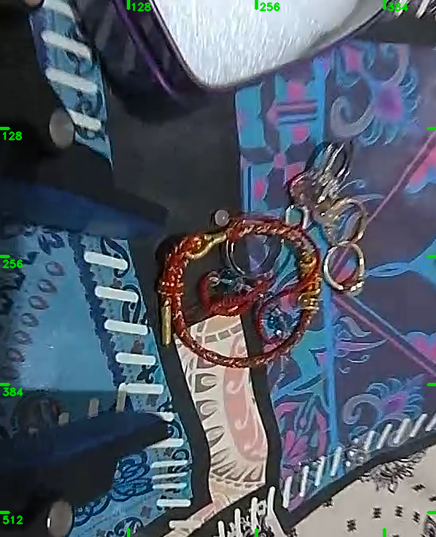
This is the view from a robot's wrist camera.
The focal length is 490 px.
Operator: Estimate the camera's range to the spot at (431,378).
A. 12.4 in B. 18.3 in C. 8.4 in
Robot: C.
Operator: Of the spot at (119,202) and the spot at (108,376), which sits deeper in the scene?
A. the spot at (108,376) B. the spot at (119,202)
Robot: A.
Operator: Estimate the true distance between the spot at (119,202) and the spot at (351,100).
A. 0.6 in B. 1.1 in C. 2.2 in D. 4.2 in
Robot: D.
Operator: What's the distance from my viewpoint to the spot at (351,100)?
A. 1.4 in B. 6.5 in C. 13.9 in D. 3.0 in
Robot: B.
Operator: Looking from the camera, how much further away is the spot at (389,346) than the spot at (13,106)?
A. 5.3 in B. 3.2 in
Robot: A.
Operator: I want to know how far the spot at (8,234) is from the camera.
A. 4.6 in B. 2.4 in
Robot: A.
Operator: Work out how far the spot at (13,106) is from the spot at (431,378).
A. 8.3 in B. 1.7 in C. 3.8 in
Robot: A.
